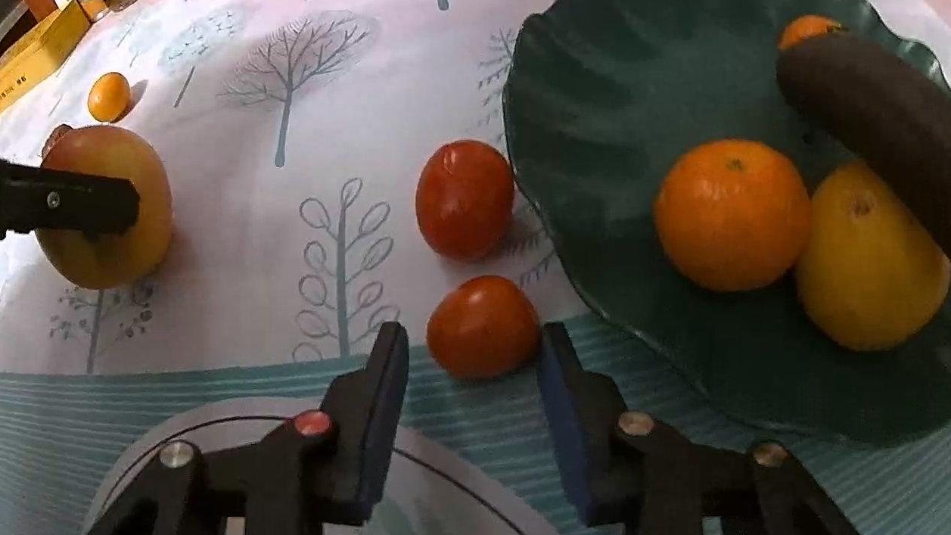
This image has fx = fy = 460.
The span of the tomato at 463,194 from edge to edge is 29 mm.
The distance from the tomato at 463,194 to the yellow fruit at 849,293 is 112 mm.
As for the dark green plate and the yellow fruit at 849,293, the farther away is the dark green plate.
